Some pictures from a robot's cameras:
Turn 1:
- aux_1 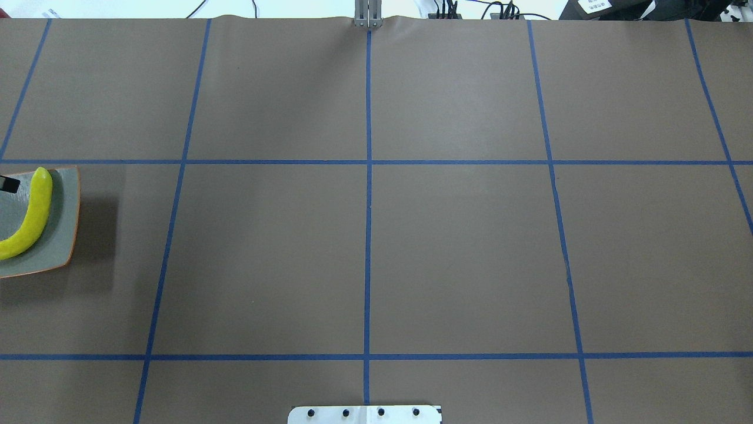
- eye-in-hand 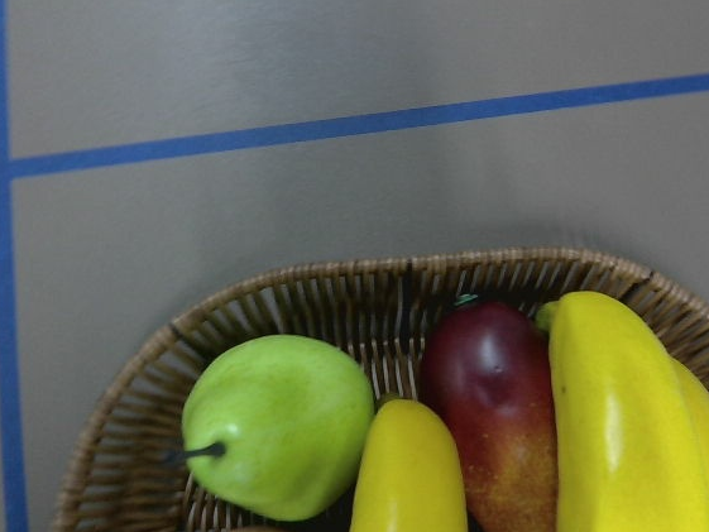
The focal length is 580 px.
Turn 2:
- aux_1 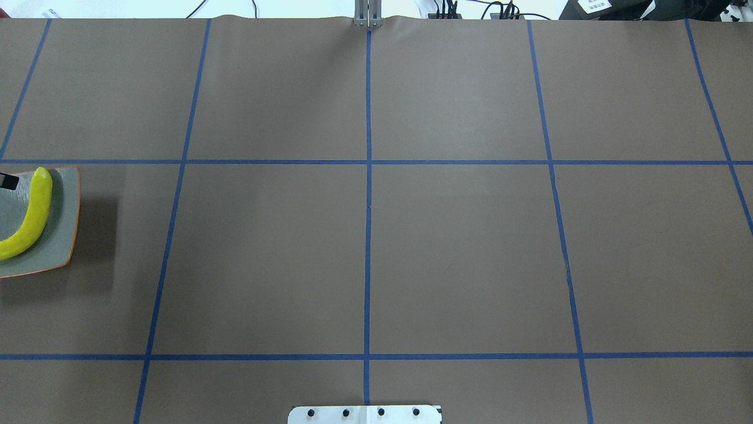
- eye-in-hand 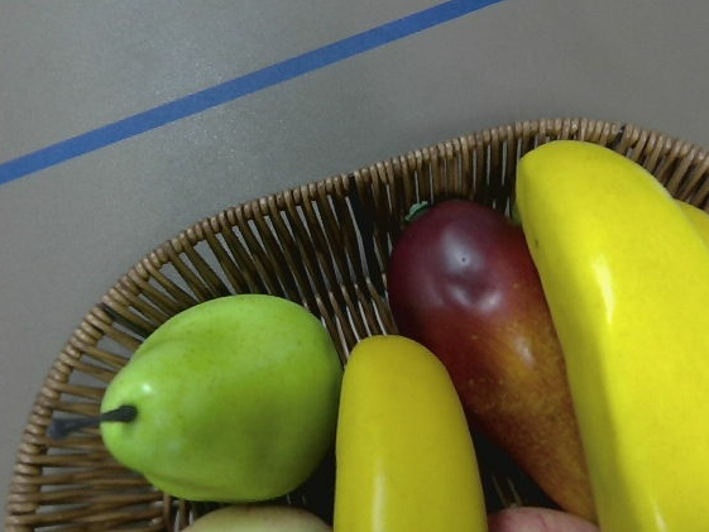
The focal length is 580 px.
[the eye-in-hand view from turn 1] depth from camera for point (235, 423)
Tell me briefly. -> The camera is 205 mm from point (235, 423).
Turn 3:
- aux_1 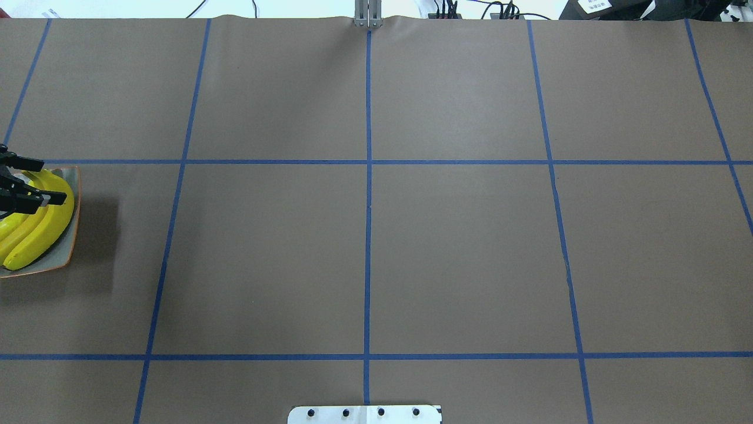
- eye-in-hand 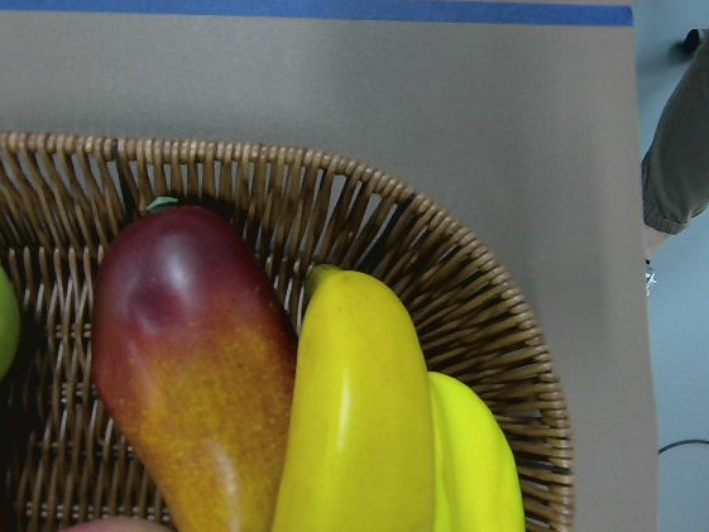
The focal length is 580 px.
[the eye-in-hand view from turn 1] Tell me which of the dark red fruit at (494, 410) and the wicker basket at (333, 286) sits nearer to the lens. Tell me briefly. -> The dark red fruit, I think.
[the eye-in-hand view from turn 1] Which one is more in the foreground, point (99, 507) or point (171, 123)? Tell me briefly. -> Pretty sure it's point (99, 507).
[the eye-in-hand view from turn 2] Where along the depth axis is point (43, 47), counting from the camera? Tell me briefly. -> It's 287 mm away.
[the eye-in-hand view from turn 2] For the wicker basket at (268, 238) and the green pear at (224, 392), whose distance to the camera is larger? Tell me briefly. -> The wicker basket, by depth.
